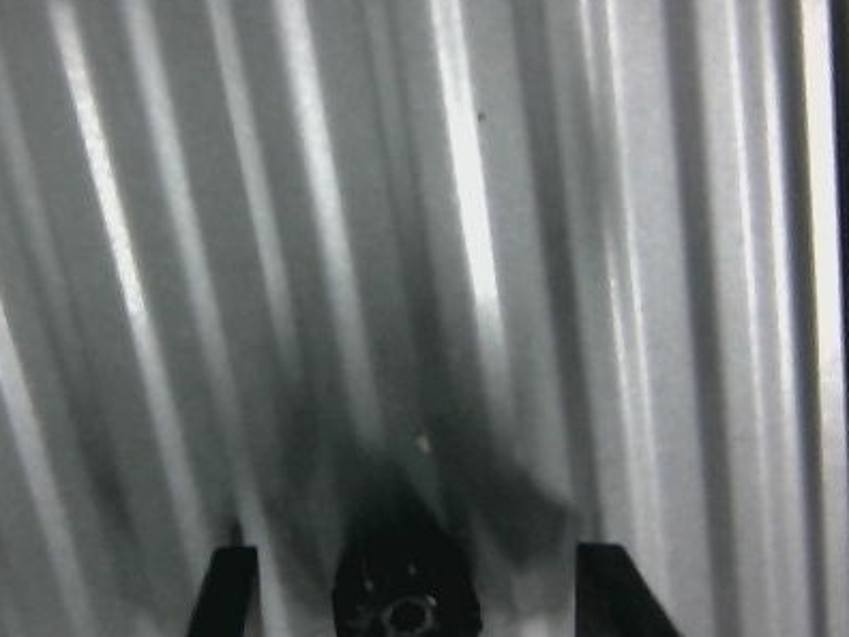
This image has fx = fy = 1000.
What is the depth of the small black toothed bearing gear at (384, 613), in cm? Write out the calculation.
Physical size: about 2.1 cm
Edge pixels: (334, 622), (476, 598)
Apparent size = sqrt((476 - 334)^2 + (622 - 598)^2) = 144 px
Depth = focal length * physical size / apparent size = 1000 * 2.1 / 144 = 14.6 cm
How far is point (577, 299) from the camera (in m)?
0.146
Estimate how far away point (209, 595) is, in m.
0.139
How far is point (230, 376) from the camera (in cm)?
14.7
